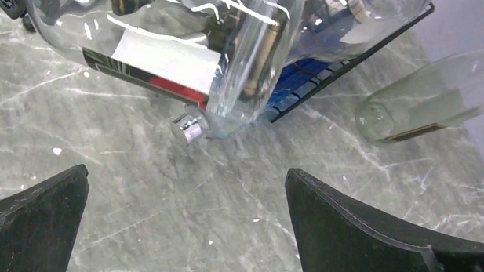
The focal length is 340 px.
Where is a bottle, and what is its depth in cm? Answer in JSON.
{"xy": [460, 86], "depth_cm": 37.8}
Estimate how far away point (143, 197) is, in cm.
41.7
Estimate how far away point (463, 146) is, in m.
0.57
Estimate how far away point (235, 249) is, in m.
0.43
